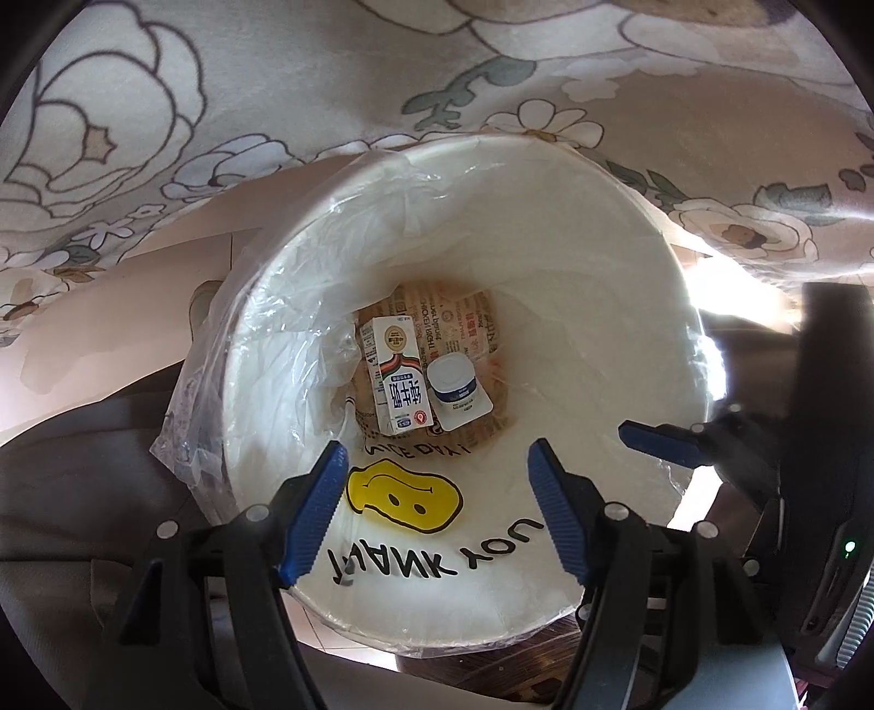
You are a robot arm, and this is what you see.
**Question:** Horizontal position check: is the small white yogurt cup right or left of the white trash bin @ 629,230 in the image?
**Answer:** Left

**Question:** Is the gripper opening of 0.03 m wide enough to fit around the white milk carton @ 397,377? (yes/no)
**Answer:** No

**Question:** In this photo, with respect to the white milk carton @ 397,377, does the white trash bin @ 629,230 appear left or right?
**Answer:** Right

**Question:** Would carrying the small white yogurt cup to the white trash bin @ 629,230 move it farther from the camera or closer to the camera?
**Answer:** Closer

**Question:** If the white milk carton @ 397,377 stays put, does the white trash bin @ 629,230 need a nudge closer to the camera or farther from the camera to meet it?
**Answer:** Farther

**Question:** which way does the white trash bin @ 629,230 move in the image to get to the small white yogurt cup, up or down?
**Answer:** Down

